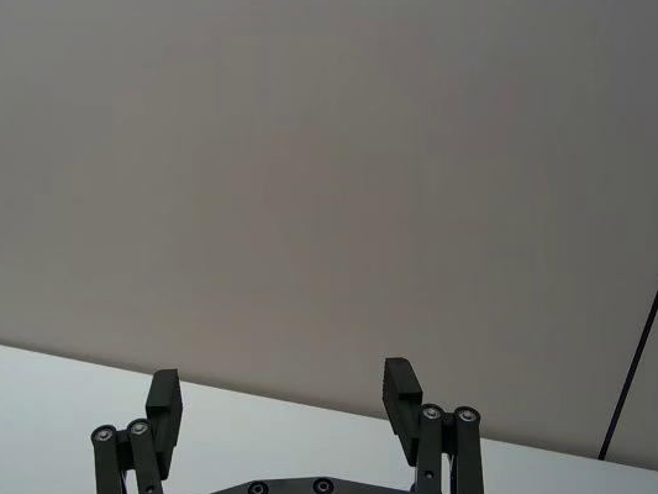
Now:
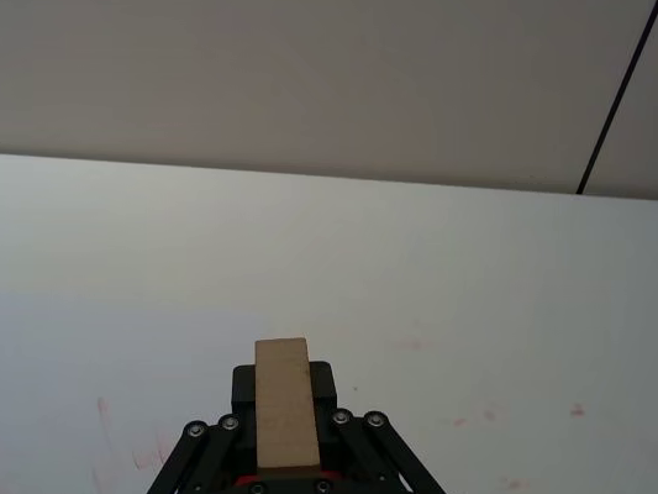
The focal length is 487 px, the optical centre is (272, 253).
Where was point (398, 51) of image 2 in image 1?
[416, 317]
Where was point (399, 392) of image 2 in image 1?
out of view
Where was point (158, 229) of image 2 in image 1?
[190, 464]
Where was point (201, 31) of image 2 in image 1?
[247, 284]
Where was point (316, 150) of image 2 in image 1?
[341, 387]
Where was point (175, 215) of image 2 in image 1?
[207, 449]
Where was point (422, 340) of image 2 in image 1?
out of view
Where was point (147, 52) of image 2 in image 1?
[199, 294]
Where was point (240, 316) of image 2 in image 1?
out of view
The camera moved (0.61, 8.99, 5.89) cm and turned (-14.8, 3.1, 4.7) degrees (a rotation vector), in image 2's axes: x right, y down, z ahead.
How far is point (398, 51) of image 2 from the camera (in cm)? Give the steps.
In image 1: (416, 317)
Lens distortion: small
Without the rotation = (416, 317) rotated by (14.8, -3.1, -4.7) degrees = (388, 180)
Parallax in y = 180 - 51 = 129 px
Pixels from centre = 180 - 253 = -73 px
Depth = (focal length · move down - pixels from centre · move ahead) / parallax = (487 · 8.99 - (-73) · 5.89) / 129 = (4378.13 - (-429.97)) / 129 = 4808.1 / 129 = 37.3 cm
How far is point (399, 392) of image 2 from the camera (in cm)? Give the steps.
In image 1: out of view, so can't triangulate
Depth by eye ≈ 25.8 cm
